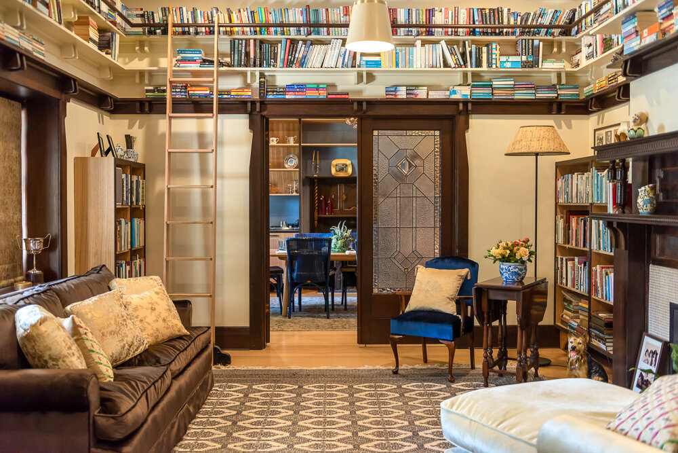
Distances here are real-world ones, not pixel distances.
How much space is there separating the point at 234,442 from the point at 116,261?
2339 mm

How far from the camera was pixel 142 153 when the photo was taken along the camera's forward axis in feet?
18.3

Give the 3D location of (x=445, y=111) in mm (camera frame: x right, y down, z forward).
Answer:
(1024, -1105, 5570)

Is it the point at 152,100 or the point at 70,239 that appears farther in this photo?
the point at 152,100

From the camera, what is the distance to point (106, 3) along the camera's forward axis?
182 inches

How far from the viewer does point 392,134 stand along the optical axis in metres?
5.71

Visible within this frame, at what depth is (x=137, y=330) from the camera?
11.0 ft

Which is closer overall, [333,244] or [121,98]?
[121,98]

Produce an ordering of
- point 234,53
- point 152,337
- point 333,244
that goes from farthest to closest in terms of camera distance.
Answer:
point 333,244 > point 234,53 > point 152,337

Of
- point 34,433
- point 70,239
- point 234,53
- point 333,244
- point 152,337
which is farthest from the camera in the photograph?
point 333,244

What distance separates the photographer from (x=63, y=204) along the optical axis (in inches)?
168

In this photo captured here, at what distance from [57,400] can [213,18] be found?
3.94 metres

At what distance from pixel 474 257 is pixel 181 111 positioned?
3.15m

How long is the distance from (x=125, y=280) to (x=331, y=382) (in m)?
1.70

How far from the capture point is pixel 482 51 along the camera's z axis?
17.8 feet

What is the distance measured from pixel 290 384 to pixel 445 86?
314 cm

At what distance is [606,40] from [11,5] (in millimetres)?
4444

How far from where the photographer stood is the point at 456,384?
14.4ft

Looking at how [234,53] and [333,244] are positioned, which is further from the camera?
[333,244]

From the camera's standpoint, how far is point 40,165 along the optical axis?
13.9ft

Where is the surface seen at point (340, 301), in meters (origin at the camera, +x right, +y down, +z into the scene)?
(0.01, 1.09, 8.46)

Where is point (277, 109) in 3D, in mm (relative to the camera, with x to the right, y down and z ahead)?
(-584, -1110, 5531)

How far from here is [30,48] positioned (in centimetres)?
368
